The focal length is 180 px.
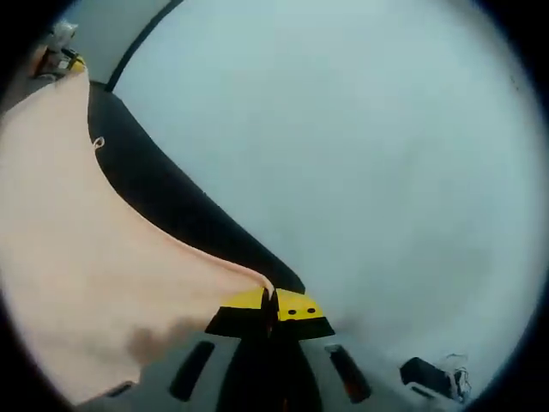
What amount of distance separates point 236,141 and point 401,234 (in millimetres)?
454

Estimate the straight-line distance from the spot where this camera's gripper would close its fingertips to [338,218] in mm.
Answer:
288

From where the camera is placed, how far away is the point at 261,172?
0.413 metres

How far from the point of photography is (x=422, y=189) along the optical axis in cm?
31.5

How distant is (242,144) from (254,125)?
0.054 m

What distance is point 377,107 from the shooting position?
0.318 metres

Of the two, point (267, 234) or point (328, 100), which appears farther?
point (267, 234)

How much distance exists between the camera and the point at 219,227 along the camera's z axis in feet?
1.237

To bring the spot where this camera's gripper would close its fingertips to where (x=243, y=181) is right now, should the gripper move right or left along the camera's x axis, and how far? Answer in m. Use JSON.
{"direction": "left", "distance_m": 0.086}

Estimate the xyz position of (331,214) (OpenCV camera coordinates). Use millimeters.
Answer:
(126, 18, 386)

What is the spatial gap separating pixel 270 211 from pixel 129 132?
510 millimetres

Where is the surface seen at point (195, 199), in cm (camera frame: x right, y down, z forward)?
(-18.6, -1.5, 39.9)

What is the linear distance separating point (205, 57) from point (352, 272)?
2.454 ft

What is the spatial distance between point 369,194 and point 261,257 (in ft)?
0.902

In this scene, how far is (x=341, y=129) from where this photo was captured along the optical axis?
0.350m

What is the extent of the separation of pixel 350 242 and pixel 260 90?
1.382 ft

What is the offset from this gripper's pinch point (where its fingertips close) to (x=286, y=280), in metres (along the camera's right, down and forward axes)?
(0.017, 0.109, 0.250)

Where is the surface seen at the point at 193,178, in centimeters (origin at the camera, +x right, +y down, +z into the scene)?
(-22.4, -7.7, 46.5)

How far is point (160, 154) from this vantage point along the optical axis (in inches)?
17.70

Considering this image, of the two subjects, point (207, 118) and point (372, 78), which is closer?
point (372, 78)

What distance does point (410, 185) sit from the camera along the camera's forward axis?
1.065 ft

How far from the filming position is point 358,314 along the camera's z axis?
402 millimetres

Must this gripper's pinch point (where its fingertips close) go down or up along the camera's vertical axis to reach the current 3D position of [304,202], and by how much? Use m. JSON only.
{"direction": "up", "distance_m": 0.064}

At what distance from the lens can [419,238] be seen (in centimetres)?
33.1

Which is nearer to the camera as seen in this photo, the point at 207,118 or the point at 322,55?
the point at 322,55
